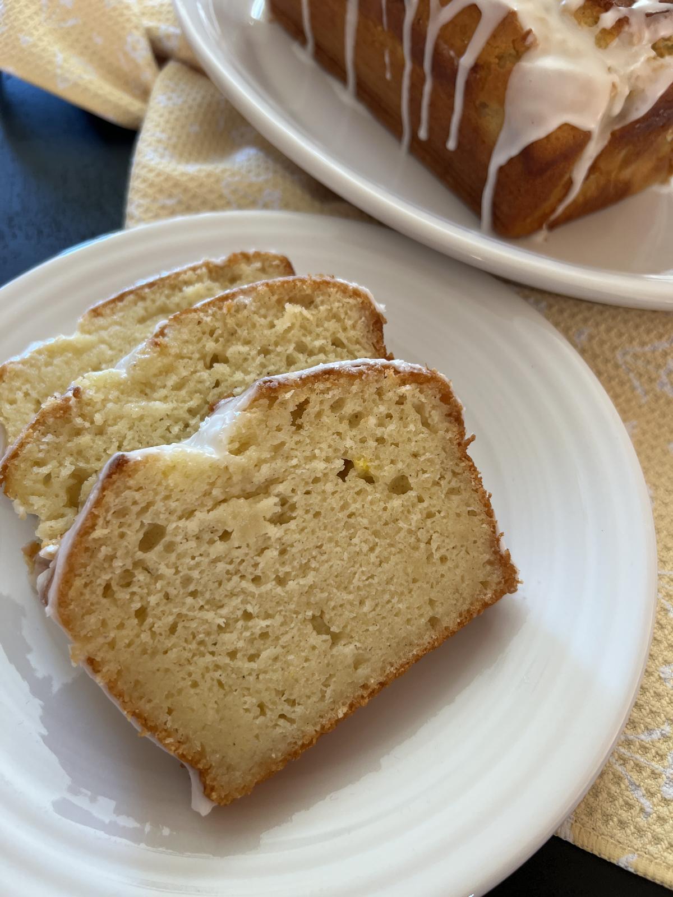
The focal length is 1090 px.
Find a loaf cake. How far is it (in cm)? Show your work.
Location: (281, 564)
Edges: (105, 686), (464, 431)
Apparent size = sqrt((464 - 105)**2 + (686 - 431)**2) = 440 px
True size ~ 10.2 cm
Distance = focal length * true size / apparent size = 1090 * 10.2 / 440 = 25.3 cm
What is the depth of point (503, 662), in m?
0.261
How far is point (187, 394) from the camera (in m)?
0.272
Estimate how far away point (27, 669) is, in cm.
26.4
